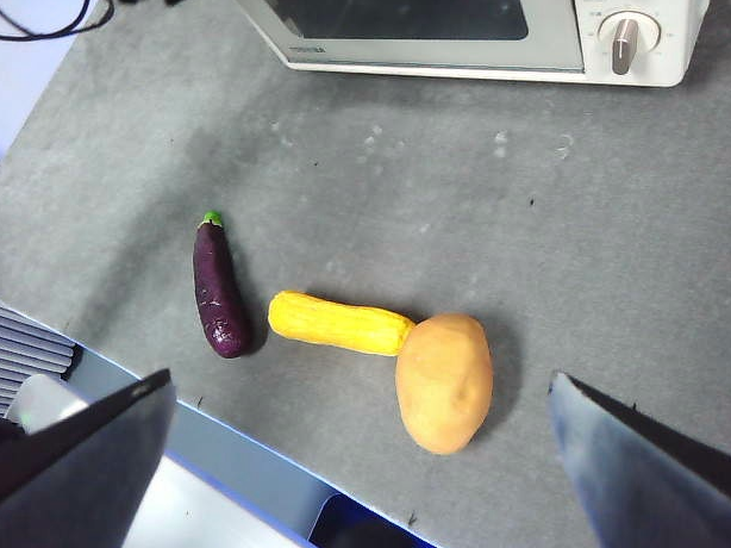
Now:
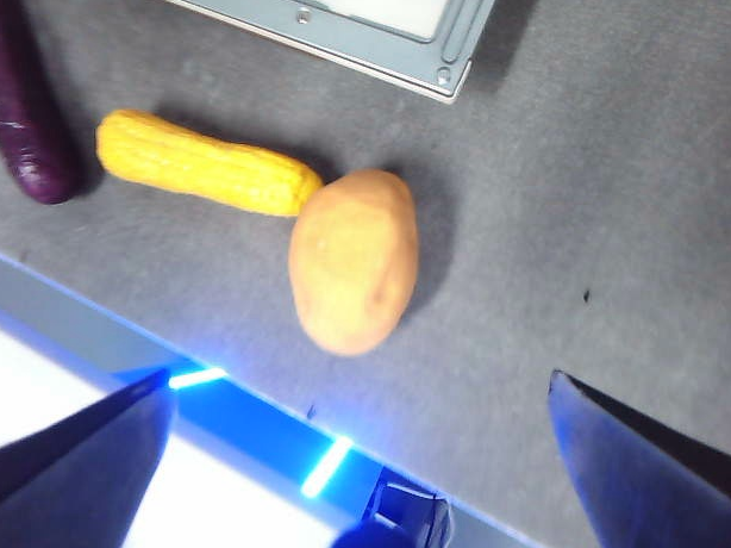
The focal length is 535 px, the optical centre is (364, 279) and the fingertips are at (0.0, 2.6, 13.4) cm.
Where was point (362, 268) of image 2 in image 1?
[449, 372]
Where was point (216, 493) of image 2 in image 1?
out of view
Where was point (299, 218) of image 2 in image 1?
[402, 349]
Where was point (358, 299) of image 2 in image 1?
[447, 395]
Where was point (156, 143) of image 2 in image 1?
[307, 308]
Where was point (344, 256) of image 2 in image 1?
[435, 364]
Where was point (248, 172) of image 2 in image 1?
[367, 321]
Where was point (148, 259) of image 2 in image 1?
[290, 397]
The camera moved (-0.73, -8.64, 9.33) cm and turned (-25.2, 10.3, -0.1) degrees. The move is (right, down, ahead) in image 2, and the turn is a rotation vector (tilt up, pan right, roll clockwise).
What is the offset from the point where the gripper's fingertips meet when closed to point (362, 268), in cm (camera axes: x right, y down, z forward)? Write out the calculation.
Match in image 1: (449, 372)
Lens distortion: small
Without the rotation = (449, 372) rotated by (25.2, -10.3, 0.1) degrees = (351, 132)
Shift in y = 132 - 268 = -136 px
Pixels from centre = 132 - 279 = -147 px
Depth = (focal length · move down - pixels from centre · move ahead) / shift = (535 · (-8.64) - (-147) · 9.33) / (-136) = (-4622.4 - (-1371.51)) / (-136) = -3250.89 / (-136) = 23.9 cm
Right of the camera = (x - centre x) · depth / focal length = (362 - 364) · 23.9 / 535 = -0.1 cm
Down from the camera = (y - centre y) · depth / focal length = (268 - 279) · 23.9 / 535 = -0.5 cm
Offset = (right, down, depth) - fingertips = (-0.1, -0.5, 23.9) - (0.0, 2.6, 13.4) = (-0.1, -3.1, 10.5) cm
Is that point where the fingertips would close? no
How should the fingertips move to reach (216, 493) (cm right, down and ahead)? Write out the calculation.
Match in image 1: out of view, so can't triangulate
Depth ≈ 32.8 cm
Right of the camera = (x - centre x) · depth / focal length = (216 - 364) · 32.8 / 535 = -9.1 cm
Down from the camera = (y - centre y) · depth / focal length = (493 - 279) · 32.8 / 535 = 13.1 cm
Offset = (right, down, depth) - fingertips = (-9.1, 13.1, 32.8) - (0.0, 2.6, 13.4) = (-9.1, 10.5, 19.4) cm
Is that point where the fingertips would close? no
